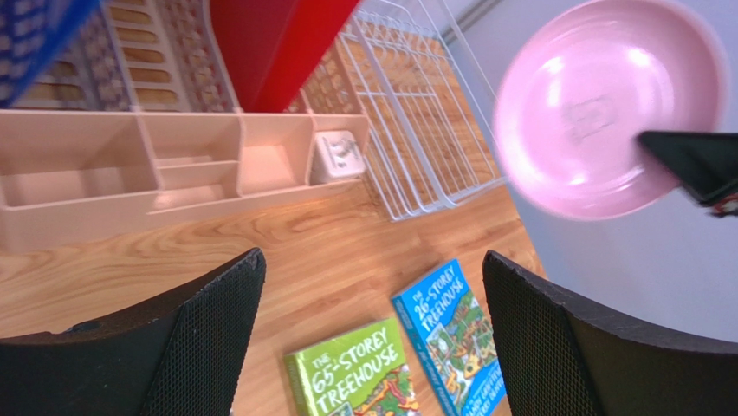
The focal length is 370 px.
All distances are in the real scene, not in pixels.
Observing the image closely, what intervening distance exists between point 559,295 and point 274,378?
323 mm

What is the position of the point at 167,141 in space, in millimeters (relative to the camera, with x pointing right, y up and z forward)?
(-177, 60, 317)

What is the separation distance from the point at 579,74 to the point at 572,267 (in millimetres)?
547

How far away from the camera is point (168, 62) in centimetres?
39.7

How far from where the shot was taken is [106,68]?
29.8 cm

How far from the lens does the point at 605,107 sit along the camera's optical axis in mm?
355

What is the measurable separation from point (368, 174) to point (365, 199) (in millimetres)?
44

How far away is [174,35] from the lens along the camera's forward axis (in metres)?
0.395

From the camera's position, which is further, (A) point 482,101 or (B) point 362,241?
(A) point 482,101

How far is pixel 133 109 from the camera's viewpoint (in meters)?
0.270

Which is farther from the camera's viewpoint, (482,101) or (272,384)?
(482,101)

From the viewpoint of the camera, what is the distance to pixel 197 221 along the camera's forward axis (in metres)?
0.358

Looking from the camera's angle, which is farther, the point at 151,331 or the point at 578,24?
the point at 578,24

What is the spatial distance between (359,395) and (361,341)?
52mm

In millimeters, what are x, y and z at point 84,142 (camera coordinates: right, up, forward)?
(-216, 51, 275)

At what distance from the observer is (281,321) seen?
0.378 meters

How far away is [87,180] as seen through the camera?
0.308 metres

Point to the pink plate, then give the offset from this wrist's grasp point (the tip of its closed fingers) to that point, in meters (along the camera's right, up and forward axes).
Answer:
[598,113], offset (0.216, 0.113, 0.208)
